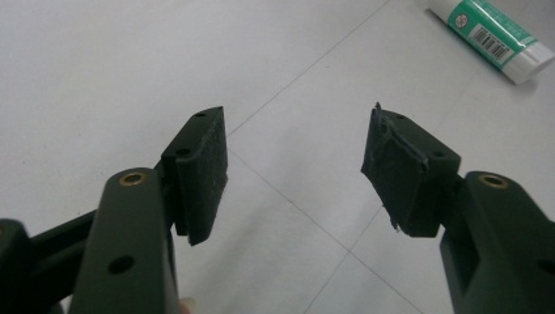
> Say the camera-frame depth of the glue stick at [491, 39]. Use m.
~0.20 metres.
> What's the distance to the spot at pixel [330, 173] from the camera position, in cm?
~16 centimetres.
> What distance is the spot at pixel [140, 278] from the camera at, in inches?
~2 inches.
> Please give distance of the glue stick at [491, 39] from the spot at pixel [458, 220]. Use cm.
~19 centimetres.
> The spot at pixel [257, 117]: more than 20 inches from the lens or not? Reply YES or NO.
NO.
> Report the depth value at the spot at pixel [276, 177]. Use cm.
~16 centimetres.
